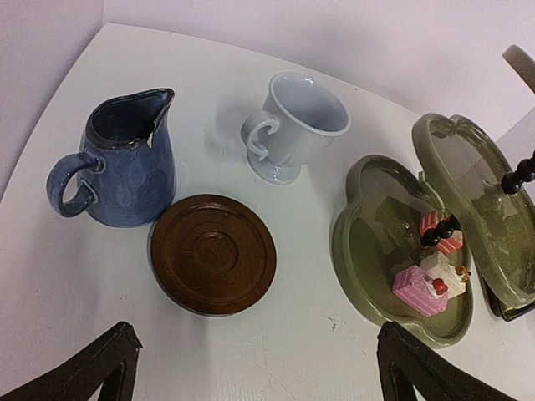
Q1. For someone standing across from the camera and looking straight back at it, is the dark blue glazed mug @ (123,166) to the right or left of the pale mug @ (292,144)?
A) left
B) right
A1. B

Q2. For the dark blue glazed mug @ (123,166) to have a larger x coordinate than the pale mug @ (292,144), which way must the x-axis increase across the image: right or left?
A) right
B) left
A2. B

